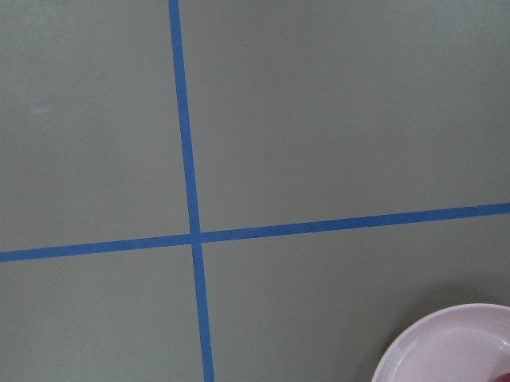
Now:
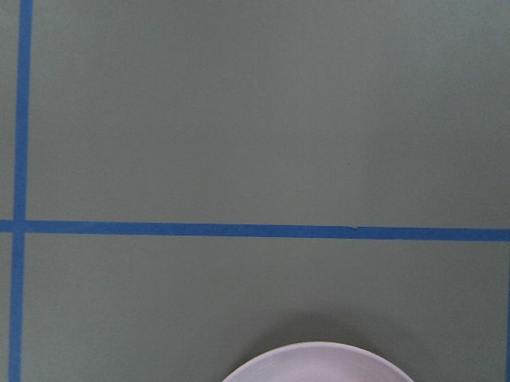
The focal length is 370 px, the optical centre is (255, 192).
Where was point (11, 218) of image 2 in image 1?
[189, 232]
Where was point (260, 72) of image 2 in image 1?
[378, 88]
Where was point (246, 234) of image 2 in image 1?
[384, 223]
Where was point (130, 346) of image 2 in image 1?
[298, 327]
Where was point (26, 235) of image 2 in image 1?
[203, 245]
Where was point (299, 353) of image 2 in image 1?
[447, 316]
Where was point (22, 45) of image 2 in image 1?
[181, 91]
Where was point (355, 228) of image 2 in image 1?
[475, 207]
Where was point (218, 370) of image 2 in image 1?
[374, 339]
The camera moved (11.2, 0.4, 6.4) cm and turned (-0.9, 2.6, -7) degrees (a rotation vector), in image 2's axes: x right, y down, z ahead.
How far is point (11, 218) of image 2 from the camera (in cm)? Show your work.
In image 1: (189, 232)
Lens distortion: small
Corrected for the turn = (189, 232) rotated by (0.9, -2.6, 7) degrees = (168, 217)
Disparity in x = 168 - 11 = 157 px
Pixels from centre = 168 - 255 = -87 px
Depth = (focal length · move right - pixels from centre · move ahead) / disparity = (370 · 11.2 - (-87) · 6.4) / 157 = (4144 - (-556.8)) / 157 = 4700.8 / 157 = 29.9 cm
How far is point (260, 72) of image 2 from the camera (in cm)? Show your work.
In image 1: (378, 88)
Lens distortion: small
Corrected for the turn = (378, 88) rotated by (0.9, -2.6, 7) degrees = (372, 98)
Disparity in x = 372 - 260 = 112 px
Pixels from centre = 372 - 255 = 117 px
Depth = (focal length · move right - pixels from centre · move ahead) / disparity = (370 · 11.2 - 117 · 6.4) / 112 = (4144 - 748.8) / 112 = 3395.2 / 112 = 30.3 cm
